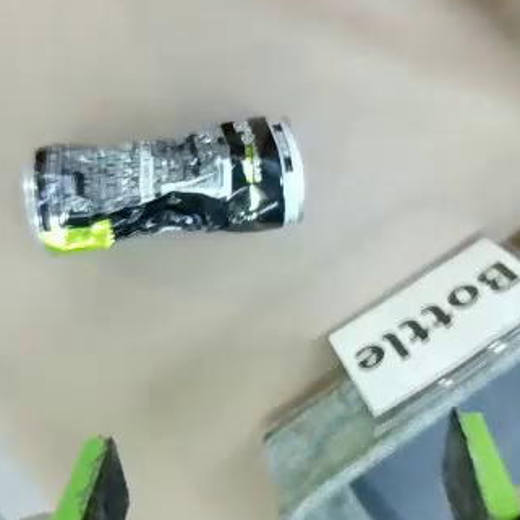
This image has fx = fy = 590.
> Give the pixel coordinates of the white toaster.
There isn't a white toaster in this view.
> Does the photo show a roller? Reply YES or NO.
NO
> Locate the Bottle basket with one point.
(328,447)
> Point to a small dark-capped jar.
No small dark-capped jar in view, so I can't say.
